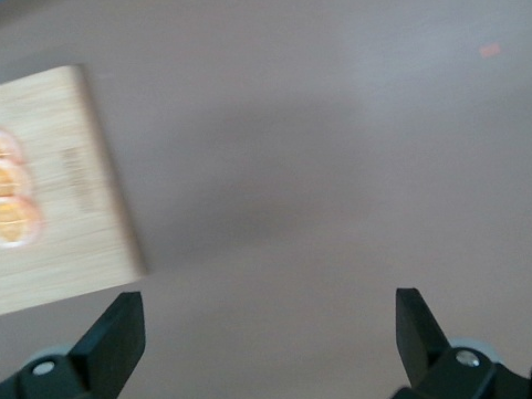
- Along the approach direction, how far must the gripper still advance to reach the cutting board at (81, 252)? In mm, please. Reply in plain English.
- 296 millimeters ahead.
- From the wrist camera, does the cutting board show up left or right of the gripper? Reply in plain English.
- Left, I think.
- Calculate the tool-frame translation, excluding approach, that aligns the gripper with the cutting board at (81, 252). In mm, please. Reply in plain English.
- It's 226 millimeters to the left and 97 millimeters down.
